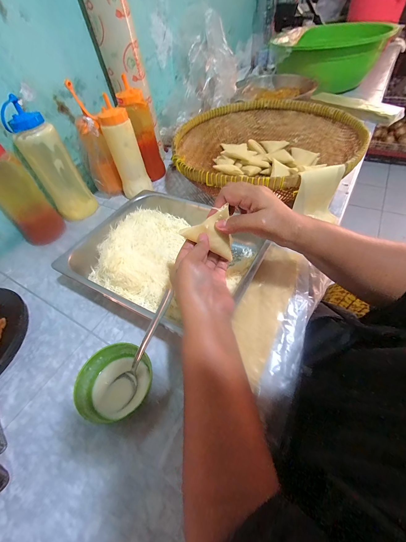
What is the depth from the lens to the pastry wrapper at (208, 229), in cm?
31.1
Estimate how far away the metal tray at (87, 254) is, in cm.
44.4
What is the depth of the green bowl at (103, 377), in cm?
31.6
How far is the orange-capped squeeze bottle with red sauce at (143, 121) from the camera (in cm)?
63.1
